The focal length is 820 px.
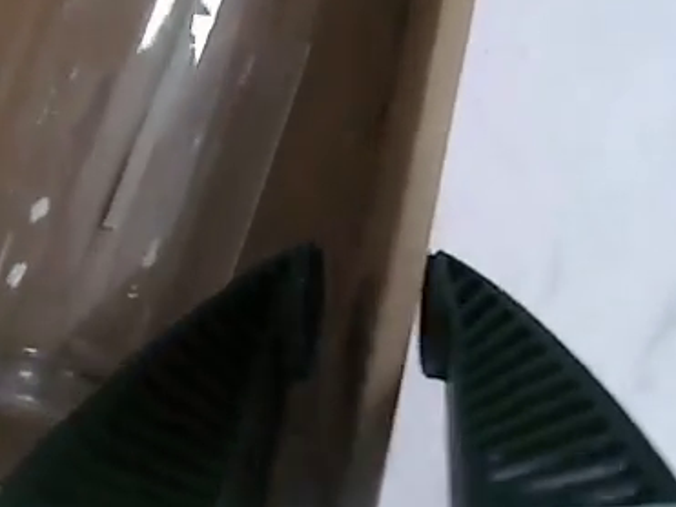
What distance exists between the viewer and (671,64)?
0.545ft

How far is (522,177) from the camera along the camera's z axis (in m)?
0.162

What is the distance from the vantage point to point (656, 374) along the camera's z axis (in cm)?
15.9

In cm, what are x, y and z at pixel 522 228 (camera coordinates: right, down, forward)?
(3.6, -0.5, 16.1)

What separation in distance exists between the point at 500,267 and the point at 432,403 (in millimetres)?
29

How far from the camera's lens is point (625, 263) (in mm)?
161

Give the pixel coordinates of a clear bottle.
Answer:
(155,81)

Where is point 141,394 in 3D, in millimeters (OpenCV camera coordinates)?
(-24, 17, 106)

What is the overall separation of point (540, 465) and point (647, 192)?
91mm

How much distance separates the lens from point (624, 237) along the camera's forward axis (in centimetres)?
16.2

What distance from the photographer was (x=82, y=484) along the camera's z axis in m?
0.092

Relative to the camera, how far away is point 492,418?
0.320 feet

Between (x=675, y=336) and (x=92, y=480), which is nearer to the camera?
(x=92, y=480)

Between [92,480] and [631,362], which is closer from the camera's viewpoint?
[92,480]

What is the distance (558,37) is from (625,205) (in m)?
0.037

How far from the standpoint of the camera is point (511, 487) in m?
0.087

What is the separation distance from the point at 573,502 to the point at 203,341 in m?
0.054
